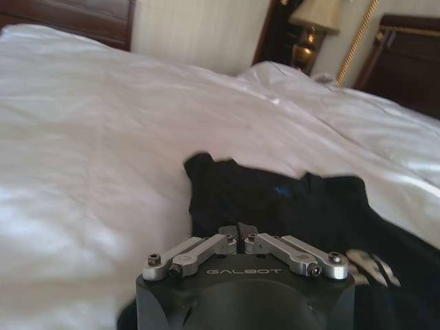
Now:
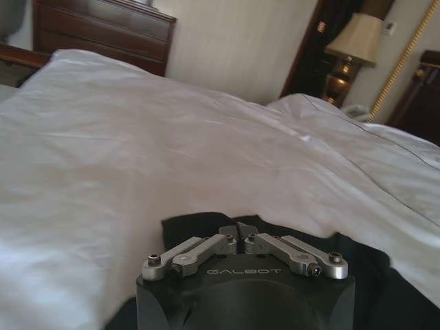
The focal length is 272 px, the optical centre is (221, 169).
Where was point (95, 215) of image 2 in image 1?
[65, 161]
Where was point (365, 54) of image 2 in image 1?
[328, 22]
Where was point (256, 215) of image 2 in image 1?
[230, 159]
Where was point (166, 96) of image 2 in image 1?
[131, 66]
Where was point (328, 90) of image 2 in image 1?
[295, 61]
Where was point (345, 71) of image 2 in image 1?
[310, 40]
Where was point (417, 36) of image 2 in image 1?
[376, 0]
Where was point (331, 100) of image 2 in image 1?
[298, 69]
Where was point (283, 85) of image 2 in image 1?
[252, 57]
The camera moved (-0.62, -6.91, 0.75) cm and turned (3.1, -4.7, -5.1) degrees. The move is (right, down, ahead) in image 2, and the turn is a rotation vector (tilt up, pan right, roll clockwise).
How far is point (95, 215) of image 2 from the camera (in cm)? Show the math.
In image 1: (65, 161)
Lens distortion: small
Corrected for the turn = (65, 161) rotated by (-3.1, 4.7, 5.1) degrees = (94, 163)
Disparity in y = 163 − 215 = -52 px
Pixels from centre = 163 − 169 = -6 px
Depth = (focal length × move down − pixels from centre × move ahead) / disparity = (272 × (-6.91) − (-6) × 0.75) / (-52) = (-1879.52 − (-4.5)) / (-52) = -1875.02 / (-52) = 36.1 cm
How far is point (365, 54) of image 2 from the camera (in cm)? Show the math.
In image 1: (328, 22)
Lens distortion: small
Corrected for the turn = (328, 22) rotated by (-3.1, 4.7, 5.1) degrees = (364, 46)
Disparity in y = 46 − 54 = -8 px, too small to triangulate
Estimated depth ≈ 206.1 cm
